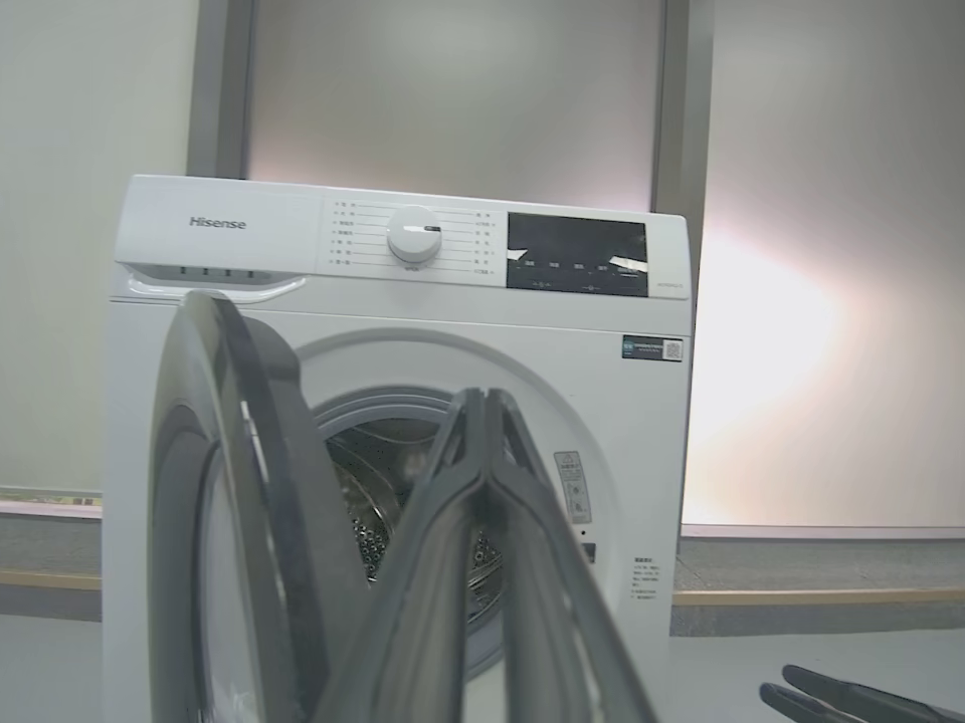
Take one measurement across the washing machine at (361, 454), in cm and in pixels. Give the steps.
Physical size ~ 58.1 cm
Edges: (105, 448), (682, 463)
Apparent size = sqrt((682 - 105)**2 + (463 - 448)**2) = 577 px
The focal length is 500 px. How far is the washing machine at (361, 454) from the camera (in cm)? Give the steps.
Distance = focal length * physical size / apparent size = 500 * 58.1 / 577 = 50.3 cm
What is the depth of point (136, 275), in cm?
47.2
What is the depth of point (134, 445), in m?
0.468
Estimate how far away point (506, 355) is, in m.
0.515
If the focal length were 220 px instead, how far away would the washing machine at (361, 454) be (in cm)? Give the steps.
Distance = focal length * physical size / apparent size = 220 * 58.1 / 577 = 22.2 cm
